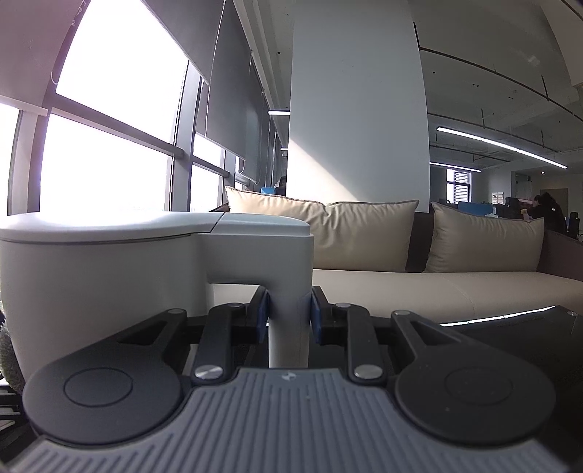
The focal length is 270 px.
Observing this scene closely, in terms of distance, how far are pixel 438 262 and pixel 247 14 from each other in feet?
13.202

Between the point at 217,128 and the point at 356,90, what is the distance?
1.740 metres

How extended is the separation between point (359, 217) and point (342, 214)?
0.297ft

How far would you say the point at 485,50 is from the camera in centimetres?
261.7

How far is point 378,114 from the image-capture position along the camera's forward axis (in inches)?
66.18

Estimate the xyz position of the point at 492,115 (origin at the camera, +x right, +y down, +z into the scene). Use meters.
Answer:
(5.179, -3.032, 4.914)

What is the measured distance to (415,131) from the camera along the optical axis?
5.456ft

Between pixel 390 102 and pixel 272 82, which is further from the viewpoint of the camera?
pixel 272 82

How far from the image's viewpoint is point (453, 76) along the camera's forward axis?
153.61 inches

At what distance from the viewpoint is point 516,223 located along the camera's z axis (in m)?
1.296

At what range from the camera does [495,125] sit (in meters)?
5.156

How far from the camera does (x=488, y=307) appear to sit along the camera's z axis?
32.34 inches

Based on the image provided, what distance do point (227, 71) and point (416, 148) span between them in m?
2.581

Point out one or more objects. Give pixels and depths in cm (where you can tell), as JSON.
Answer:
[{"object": "container", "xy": [109, 276]}, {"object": "dark desk", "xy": [517, 327]}, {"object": "sofa", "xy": [437, 290], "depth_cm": 98.9}]

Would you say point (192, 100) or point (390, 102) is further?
point (192, 100)

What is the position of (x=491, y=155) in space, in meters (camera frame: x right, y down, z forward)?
(5.370, -2.105, 5.439)

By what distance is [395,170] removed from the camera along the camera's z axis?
169.4cm

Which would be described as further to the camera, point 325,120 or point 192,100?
point 192,100
